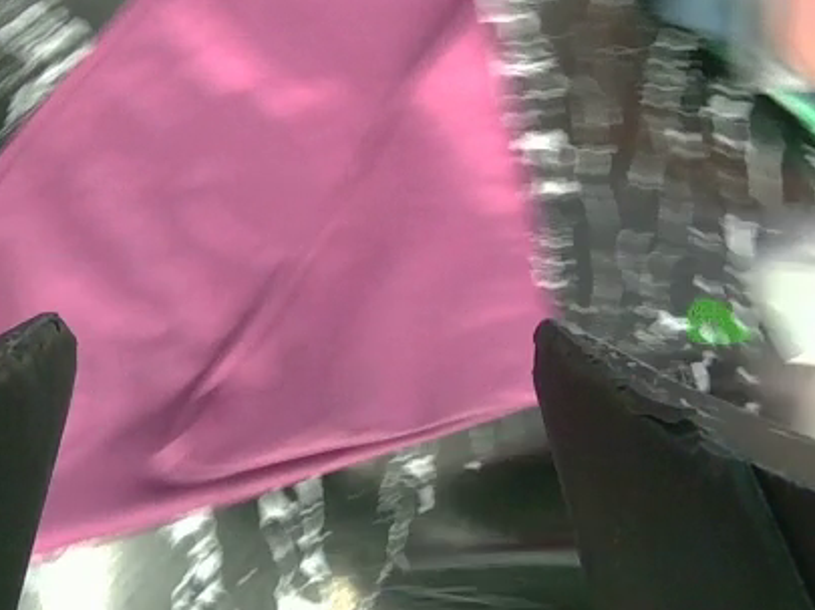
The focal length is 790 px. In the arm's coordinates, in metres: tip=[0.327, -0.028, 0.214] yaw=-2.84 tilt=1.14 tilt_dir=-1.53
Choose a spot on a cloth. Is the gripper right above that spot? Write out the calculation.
Cloth: at (264, 208)
Where the gripper would land: (75, 368)
Gap right in the image: about 0.082 m
Gap up in the image: about 0.078 m
Image right, in the arm's axes = (cos(yaw), sin(yaw)) = (cos(-2.84), sin(-2.84)) = (-0.955, -0.297)
Image up, in the arm's axes = (-sin(yaw), cos(yaw)) = (0.297, -0.955)
Move = gap right * image right + gap up * image up = 0.082 * (-0.955, -0.297) + 0.078 * (0.297, -0.955) = (-0.055, -0.099) m
Target = tip + move = (0.327, -0.028) + (-0.055, -0.099) = (0.272, -0.127) m
Length of the move = sqrt((-0.055)^2 + (-0.099)^2) = 0.113 m
Lined up (within 0.02 m)? 0.113 >= 0.02, so no
